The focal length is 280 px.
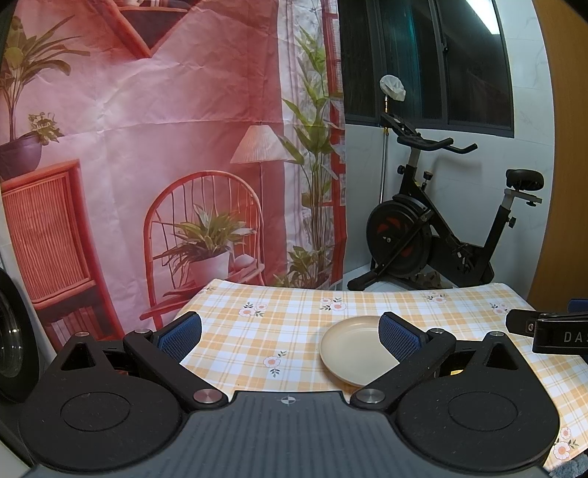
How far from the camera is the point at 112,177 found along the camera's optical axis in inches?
21.20

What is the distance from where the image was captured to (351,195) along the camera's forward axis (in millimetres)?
1763

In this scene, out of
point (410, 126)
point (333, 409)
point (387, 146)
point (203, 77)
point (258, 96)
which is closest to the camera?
point (333, 409)

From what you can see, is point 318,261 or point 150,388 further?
point 318,261

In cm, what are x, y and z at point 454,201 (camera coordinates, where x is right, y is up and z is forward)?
(98.0, 23.8, 148.6)

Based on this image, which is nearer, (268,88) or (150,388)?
(150,388)

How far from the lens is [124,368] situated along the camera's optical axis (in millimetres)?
83

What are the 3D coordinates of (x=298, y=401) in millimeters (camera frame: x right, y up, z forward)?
(1, -39, 58)

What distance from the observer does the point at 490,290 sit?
0.64 metres

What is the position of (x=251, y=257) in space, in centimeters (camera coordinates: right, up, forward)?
(-14.2, -6.1, 92.6)

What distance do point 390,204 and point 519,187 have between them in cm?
78.1

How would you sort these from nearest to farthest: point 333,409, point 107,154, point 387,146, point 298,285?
point 333,409 < point 107,154 < point 298,285 < point 387,146

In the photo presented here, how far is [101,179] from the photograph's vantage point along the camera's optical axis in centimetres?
51.7

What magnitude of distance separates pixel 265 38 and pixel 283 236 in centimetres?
72.5

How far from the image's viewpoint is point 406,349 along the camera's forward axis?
10.4cm

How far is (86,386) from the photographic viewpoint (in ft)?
0.16

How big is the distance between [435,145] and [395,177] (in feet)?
2.43

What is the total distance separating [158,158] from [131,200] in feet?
0.42

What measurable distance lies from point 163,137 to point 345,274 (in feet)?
4.90

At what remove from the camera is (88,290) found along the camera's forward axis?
1.734 ft

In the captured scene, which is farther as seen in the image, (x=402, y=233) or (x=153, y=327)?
(x=402, y=233)

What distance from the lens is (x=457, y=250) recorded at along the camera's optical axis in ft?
3.59

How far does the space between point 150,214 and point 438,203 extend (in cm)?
160.6
